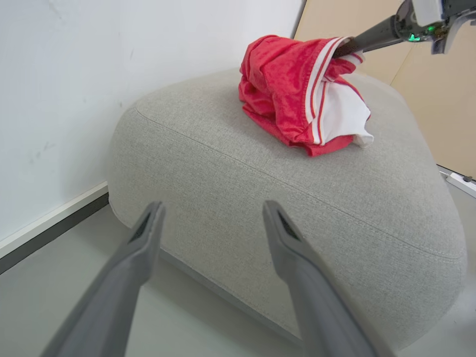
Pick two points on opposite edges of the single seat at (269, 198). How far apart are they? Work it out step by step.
Actual size ≈ 53.9 cm
Edges: (106, 179), (460, 222)
Apparent size = √((460 - 106)² + (222 - 179)²) = 357 px
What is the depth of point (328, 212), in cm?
29.0
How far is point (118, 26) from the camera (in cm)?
44.0
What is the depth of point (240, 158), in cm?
32.6
